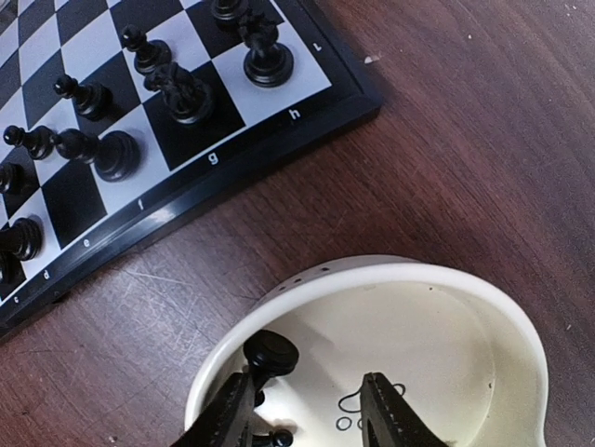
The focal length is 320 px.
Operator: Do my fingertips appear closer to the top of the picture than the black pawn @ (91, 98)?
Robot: no
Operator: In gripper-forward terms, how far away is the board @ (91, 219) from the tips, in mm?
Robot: 35
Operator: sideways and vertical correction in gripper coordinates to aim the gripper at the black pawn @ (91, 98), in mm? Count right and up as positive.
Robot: -86, 92
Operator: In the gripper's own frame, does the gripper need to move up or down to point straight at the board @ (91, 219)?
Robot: up
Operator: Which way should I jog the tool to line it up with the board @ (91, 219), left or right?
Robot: left
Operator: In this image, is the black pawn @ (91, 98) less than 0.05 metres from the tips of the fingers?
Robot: no
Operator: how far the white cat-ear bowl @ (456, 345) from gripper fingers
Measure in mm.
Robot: 59
